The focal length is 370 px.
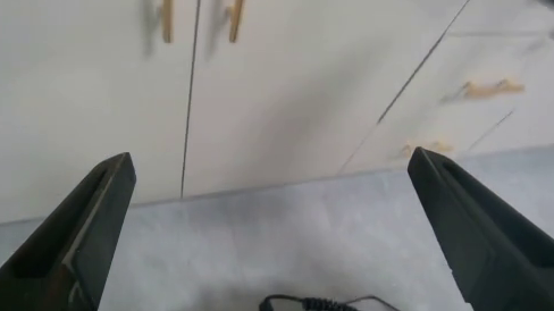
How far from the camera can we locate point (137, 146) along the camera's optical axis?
1.987 feet

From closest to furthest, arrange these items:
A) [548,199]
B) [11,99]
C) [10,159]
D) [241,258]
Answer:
[11,99]
[10,159]
[241,258]
[548,199]

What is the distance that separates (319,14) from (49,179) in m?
0.502

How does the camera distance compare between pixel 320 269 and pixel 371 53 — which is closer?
pixel 371 53

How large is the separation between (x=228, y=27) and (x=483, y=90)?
0.582 meters

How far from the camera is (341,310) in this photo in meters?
0.632

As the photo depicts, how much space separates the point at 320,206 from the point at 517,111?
0.526 meters

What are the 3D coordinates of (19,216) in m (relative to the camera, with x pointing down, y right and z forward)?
(0.113, -0.483, 0.656)

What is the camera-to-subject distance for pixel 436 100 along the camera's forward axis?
31.01 inches

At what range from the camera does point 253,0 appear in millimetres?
449

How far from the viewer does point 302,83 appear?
60.8 centimetres

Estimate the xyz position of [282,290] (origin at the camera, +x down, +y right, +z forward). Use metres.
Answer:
(0.317, 0.013, 0.861)

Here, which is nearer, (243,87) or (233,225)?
(243,87)

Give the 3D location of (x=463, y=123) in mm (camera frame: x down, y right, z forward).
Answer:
(-74, 438, 916)

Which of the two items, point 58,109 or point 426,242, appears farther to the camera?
point 426,242

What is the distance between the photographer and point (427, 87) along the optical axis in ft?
2.411

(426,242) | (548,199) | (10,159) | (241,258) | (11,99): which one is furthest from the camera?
(548,199)

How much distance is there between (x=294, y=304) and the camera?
2.172ft

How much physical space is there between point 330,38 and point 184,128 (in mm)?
265

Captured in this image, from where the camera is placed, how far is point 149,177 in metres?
0.696

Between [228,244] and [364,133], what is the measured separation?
1.335 ft

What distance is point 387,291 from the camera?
0.939 meters

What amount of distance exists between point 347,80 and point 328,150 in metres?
0.223
